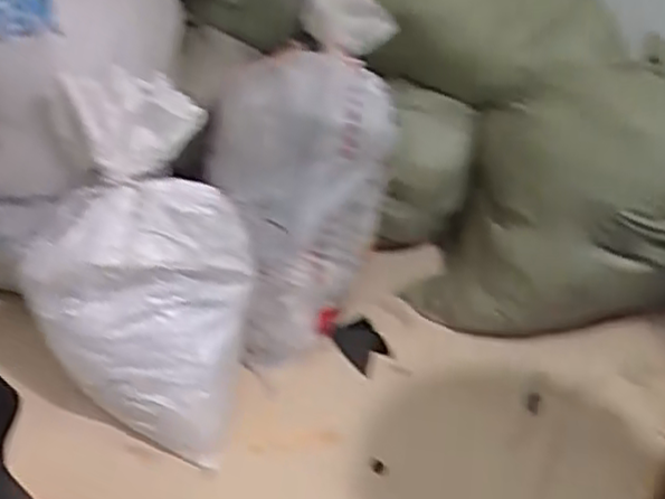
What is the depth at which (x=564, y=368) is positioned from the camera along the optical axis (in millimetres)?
1421

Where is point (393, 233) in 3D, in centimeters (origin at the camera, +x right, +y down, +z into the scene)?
(13.2, -3.5, 168.5)

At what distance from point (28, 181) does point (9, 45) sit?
0.775 ft

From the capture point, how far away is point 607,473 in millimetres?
1350

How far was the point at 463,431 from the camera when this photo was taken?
4.754ft

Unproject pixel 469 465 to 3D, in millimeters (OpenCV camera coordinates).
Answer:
(255, 402, 1462)

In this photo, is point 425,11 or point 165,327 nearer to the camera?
point 165,327

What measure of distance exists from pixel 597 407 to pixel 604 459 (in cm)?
8.7

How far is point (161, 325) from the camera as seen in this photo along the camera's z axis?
48.73 inches

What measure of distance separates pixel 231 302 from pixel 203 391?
15.0 centimetres

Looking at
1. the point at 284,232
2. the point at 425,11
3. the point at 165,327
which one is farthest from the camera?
the point at 425,11

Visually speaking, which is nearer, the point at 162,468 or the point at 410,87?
the point at 162,468

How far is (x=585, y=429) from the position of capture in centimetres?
137.3

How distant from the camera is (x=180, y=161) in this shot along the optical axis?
1.541 meters

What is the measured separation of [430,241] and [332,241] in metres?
0.331

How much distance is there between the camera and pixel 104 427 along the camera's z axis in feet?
4.339

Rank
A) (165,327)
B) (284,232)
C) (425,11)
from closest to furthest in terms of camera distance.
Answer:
(165,327), (284,232), (425,11)

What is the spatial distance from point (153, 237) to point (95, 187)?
0.476 feet

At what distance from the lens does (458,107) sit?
152.8 centimetres

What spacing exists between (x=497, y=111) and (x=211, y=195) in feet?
1.926

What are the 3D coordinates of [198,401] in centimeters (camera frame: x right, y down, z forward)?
(-21.7, 24.5, 127.3)

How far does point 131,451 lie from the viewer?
4.296 feet

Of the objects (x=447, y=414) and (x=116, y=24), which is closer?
(x=116, y=24)
